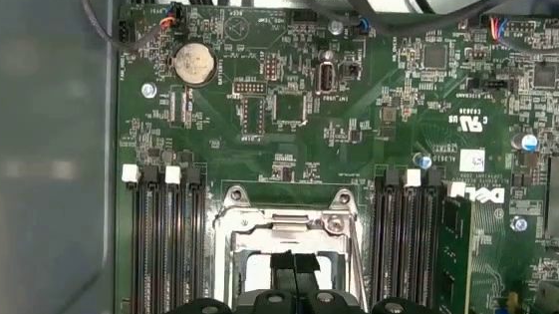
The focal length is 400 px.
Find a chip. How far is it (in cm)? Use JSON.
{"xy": [545, 73], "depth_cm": 20.4}
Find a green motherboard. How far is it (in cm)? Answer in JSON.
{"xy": [279, 109], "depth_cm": 20.5}
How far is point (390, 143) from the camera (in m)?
0.206
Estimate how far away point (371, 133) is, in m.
0.206
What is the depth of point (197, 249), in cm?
20.6
